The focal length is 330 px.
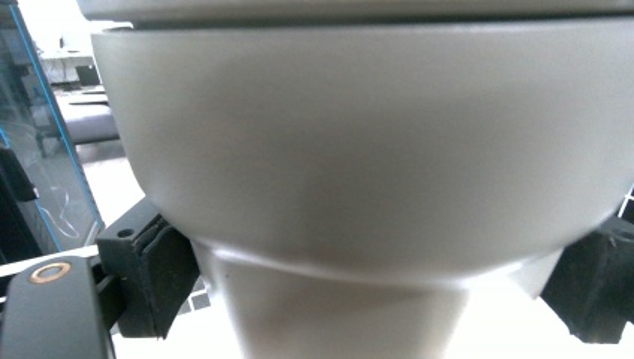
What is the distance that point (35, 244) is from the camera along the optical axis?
1.030m

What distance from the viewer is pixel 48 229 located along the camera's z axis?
45.61 inches

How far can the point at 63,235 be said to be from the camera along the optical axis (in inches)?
49.63

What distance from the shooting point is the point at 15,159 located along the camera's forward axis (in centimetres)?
98.8

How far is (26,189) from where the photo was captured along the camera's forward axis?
3.314 ft

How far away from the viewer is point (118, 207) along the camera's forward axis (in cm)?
206.1

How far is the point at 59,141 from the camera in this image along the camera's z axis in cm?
139.3
